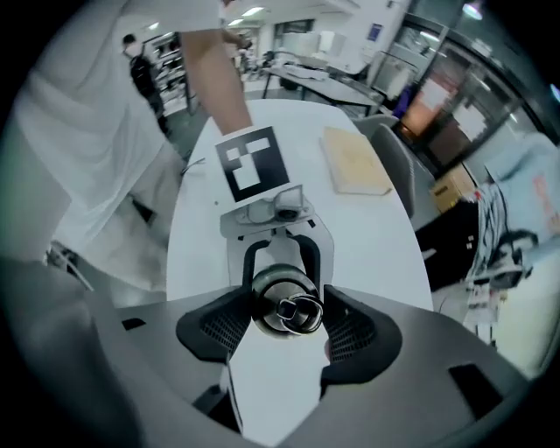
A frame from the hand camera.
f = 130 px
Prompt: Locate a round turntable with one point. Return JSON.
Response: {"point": null}

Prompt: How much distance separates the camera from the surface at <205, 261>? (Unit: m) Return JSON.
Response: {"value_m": 0.214}

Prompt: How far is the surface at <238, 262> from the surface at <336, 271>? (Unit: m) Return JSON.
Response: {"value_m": 0.183}

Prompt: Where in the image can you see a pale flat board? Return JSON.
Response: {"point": [354, 162]}

